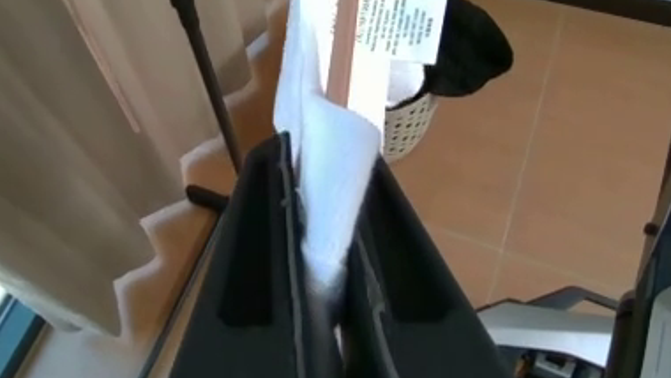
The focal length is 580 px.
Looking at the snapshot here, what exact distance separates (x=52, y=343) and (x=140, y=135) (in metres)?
0.60

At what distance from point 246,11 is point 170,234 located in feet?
2.06

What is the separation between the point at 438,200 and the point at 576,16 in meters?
0.74

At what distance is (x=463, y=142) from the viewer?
1581 mm

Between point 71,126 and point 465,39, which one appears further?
point 465,39

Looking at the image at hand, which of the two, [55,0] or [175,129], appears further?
[175,129]

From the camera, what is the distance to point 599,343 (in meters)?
1.09

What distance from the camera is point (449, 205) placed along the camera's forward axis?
149.9 centimetres

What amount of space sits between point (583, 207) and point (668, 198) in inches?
40.49

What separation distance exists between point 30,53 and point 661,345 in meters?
0.85

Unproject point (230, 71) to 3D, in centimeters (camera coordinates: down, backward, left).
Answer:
(-31.9, -153.5, 29.0)

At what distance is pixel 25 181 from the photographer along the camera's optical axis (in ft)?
2.88

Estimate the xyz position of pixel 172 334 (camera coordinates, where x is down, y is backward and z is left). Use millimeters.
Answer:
(345, -1337, 391)

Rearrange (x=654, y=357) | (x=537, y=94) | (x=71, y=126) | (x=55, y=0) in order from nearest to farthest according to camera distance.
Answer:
(x=654, y=357) → (x=55, y=0) → (x=71, y=126) → (x=537, y=94)

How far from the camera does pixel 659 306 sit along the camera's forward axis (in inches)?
18.70

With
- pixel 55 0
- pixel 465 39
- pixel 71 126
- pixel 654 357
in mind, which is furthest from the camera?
pixel 465 39

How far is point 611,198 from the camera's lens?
1497 mm

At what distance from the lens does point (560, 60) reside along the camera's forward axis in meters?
1.69

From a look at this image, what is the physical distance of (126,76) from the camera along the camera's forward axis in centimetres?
108.3

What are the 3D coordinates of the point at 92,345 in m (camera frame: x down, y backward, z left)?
(0.379, -1.341, 0.590)

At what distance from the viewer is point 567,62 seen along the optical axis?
1689 millimetres

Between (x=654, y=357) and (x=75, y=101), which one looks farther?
(x=75, y=101)

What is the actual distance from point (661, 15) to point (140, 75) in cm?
145.0
